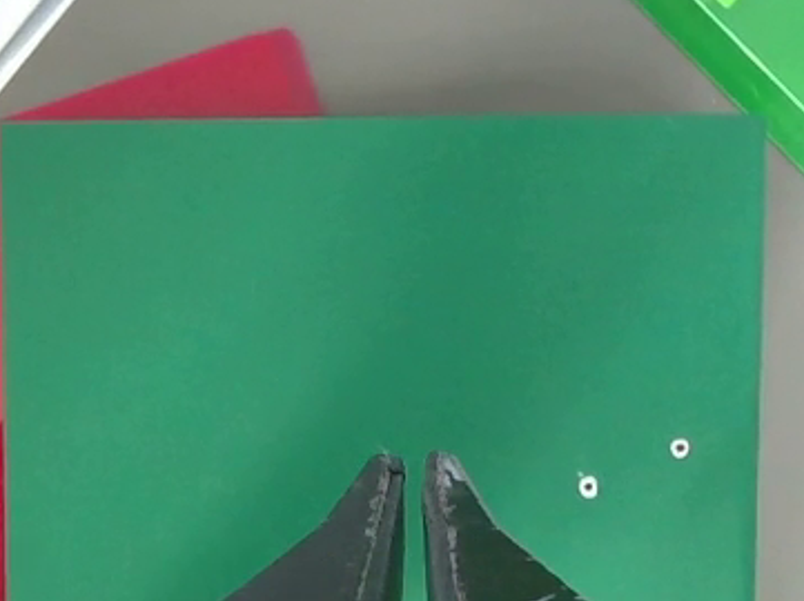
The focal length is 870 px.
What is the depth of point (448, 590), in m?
0.088
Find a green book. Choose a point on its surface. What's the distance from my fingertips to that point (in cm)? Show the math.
Where the fingertips would meet: at (411, 474), depth ~ 14.9 cm
Green book: at (248, 306), depth ~ 32.3 cm
Forward = object depth - fingertip depth = 32.3 - 14.9 = 17.4 cm
Right of the fingertips ~ -5.9 cm
Down from the fingertips ~ -4.0 cm
Distance = sqrt(forward**2 + right**2 + down**2) = sqrt(17.4**2 + (-5.9)**2 + (-4.0)**2) = 18.8 cm
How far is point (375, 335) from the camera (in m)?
0.318
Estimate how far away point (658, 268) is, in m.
0.305
